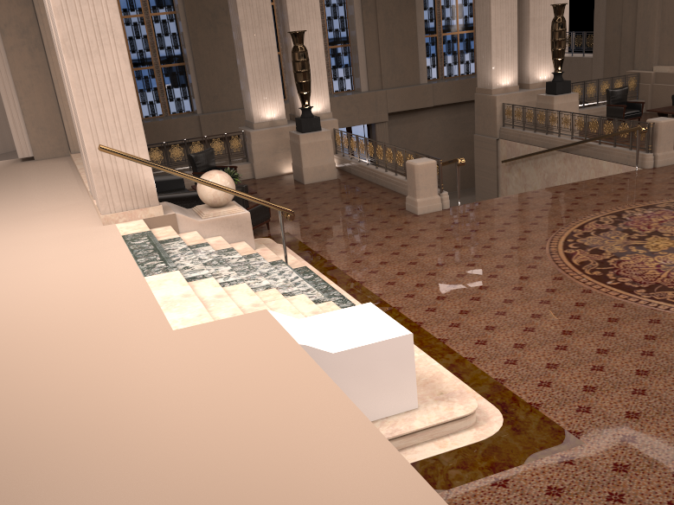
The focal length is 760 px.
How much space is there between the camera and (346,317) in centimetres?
631

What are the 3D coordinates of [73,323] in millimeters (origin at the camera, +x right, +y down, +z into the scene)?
(-2177, 596, 6390)

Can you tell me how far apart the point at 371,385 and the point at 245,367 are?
1123mm

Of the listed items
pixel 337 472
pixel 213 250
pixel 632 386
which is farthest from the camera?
pixel 213 250

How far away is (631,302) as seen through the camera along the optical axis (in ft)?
26.6

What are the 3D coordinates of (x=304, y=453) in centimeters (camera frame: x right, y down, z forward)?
(-18, 109, 405)

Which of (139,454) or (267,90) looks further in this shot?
(267,90)

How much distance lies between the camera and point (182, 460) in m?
4.12

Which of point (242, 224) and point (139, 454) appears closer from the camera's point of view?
point (139, 454)

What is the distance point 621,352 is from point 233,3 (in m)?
11.9

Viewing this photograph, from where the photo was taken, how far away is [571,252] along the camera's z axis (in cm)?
989

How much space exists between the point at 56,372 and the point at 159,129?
57.7ft

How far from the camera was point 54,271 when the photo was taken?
791 cm

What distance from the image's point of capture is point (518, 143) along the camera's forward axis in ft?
58.0

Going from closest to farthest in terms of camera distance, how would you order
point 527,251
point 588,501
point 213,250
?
point 588,501, point 213,250, point 527,251

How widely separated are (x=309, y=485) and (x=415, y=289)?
557 cm

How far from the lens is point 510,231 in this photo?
36.3 feet

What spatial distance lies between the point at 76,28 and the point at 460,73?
741 inches

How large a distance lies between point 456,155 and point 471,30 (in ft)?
12.9

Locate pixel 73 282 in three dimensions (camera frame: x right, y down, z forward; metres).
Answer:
(-2.53, 0.30, 7.50)

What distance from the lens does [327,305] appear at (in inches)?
318

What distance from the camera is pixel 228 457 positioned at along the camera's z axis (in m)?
4.10

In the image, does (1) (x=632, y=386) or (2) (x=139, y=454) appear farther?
(1) (x=632, y=386)
